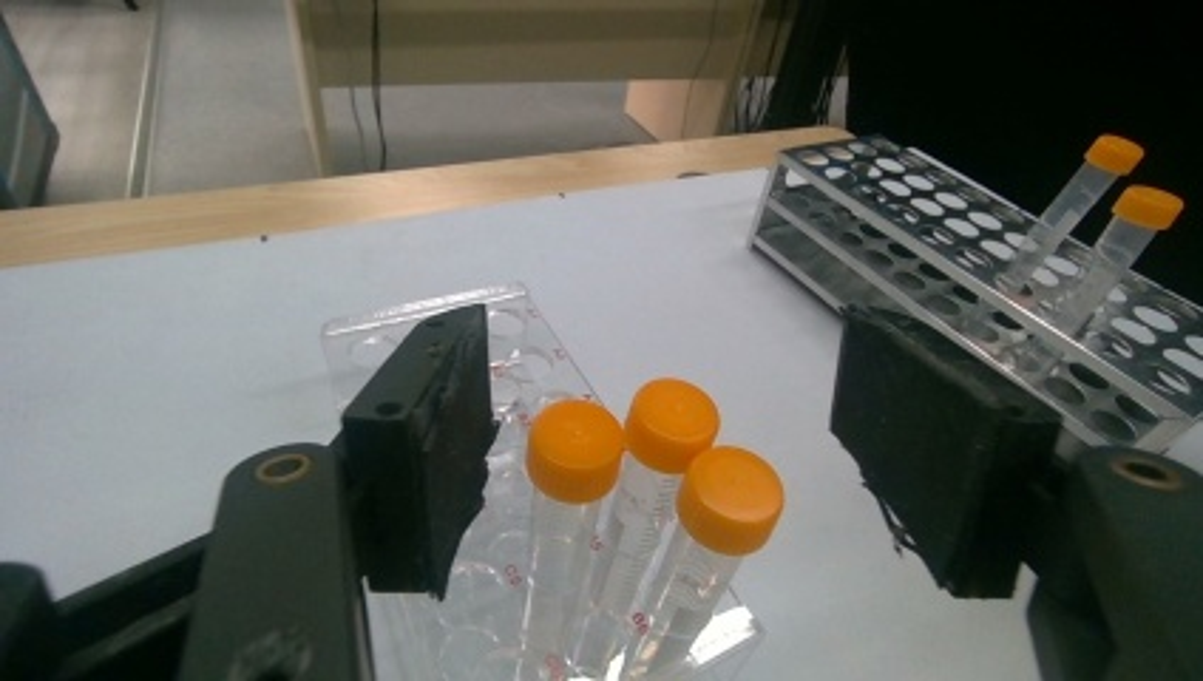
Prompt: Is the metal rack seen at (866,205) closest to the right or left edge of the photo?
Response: Right

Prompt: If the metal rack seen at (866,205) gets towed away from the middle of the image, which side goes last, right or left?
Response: Left

